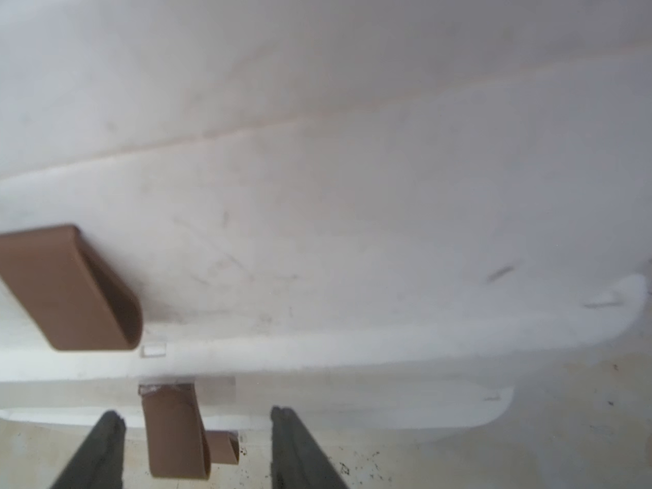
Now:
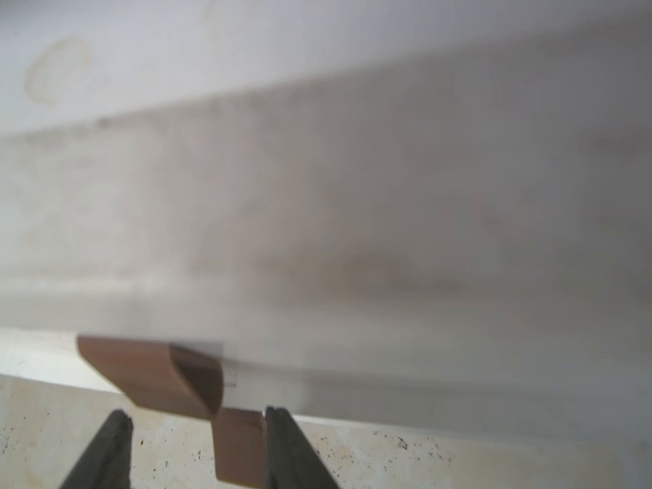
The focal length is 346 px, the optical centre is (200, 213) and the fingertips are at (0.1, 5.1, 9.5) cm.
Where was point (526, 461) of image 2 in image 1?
[457, 467]
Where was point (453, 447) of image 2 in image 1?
[391, 465]
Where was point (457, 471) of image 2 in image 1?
out of view
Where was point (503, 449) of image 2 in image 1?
[435, 458]
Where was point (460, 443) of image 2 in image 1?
[396, 459]
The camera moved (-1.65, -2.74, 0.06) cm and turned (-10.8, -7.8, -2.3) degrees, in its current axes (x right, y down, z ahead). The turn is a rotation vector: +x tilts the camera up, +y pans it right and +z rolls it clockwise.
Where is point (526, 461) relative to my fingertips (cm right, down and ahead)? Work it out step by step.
Match in image 1: (457, 467)
Lens distortion: small
Corrected for the turn = (457, 467) rotated by (10.8, 7.8, 2.3) degrees = (491, 409)
Shift in y = 409 - 461 = -52 px
Pixels from centre = 409 - 213 = 196 px
Depth = (focal length * move down - pixels from centre * move ahead) / shift = (346 * (-2.74) - 196 * 0.06) / (-52) = (-948.04 - 11.76) / (-52) = -959.8 / (-52) = 18.5 cm
Right of the camera: about 17.5 cm
Down from the camera: about 12.3 cm
Offset = (right, down, depth) - fingertips = (17.5, 12.3, 18.5) - (0.1, 5.1, 9.5) = (17.4, 7.2, 9.0) cm
Would the fingertips close on that exact spot? no
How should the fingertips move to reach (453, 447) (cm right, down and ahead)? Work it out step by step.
Match in image 1: (391, 465)
Lens distortion: small
Corrected for the turn = (391, 465) rotated by (10.8, 7.8, 2.3) degrees = (422, 399)
Shift in y = 399 - 447 = -48 px
Pixels from centre = 399 - 213 = 186 px
Depth = (focal length * move down - pixels from centre * move ahead) / shift = (346 * (-2.74) - 186 * 0.06) / (-48) = (-948.04 - 11.16) / (-48) = -959.2 / (-48) = 20.0 cm
Right of the camera: about 14.7 cm
Down from the camera: about 12.6 cm
Offset = (right, down, depth) - fingertips = (14.7, 12.6, 20.0) - (0.1, 5.1, 9.5) = (14.6, 7.5, 10.5) cm
Would the fingertips close on that exact spot? no
